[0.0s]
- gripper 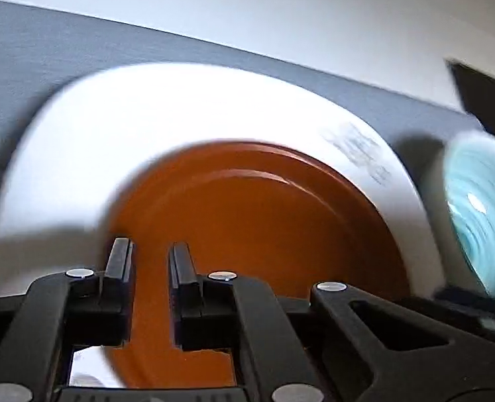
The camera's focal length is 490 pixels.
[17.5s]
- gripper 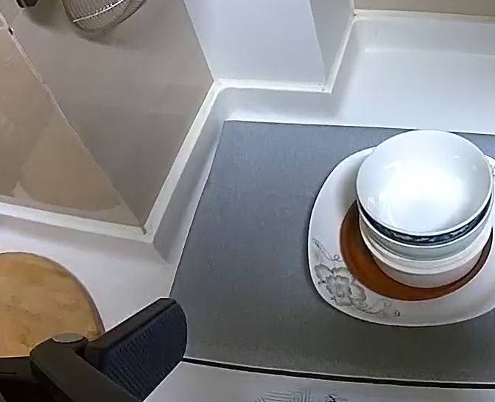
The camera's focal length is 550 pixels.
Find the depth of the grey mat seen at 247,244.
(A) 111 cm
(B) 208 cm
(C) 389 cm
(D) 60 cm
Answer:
D
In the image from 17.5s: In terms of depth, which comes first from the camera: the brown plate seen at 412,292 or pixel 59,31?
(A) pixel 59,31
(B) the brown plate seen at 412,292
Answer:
A
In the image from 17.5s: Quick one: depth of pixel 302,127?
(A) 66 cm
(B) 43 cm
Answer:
A
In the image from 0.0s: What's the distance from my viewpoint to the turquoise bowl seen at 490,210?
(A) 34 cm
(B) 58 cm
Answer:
A
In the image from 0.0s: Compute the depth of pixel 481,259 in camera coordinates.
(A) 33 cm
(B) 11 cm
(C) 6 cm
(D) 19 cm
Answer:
A
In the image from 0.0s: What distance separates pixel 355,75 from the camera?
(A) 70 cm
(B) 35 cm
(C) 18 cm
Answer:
B
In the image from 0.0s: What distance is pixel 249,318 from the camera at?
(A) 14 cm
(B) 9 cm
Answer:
B
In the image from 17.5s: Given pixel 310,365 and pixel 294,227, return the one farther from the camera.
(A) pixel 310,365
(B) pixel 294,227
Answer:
B
